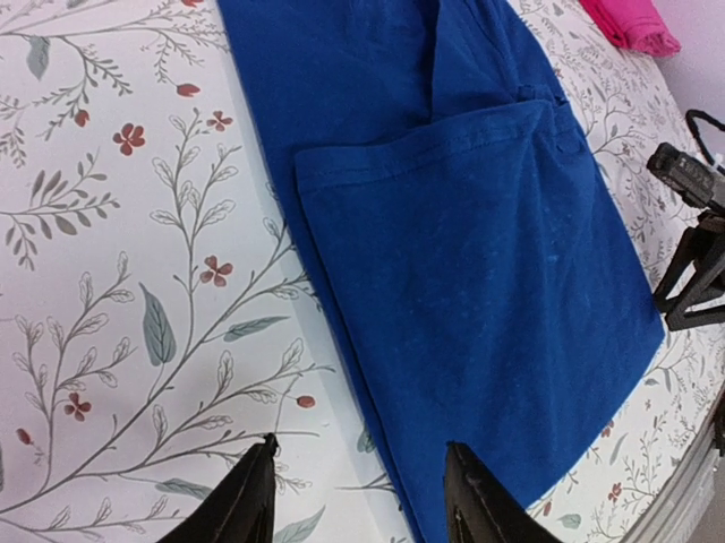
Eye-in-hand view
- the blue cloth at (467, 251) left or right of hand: right
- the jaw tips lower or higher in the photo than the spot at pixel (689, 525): higher
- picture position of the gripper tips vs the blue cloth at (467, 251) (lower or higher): lower
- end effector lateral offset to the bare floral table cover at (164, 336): 8 cm to the left
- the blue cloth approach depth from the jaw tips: 11 cm
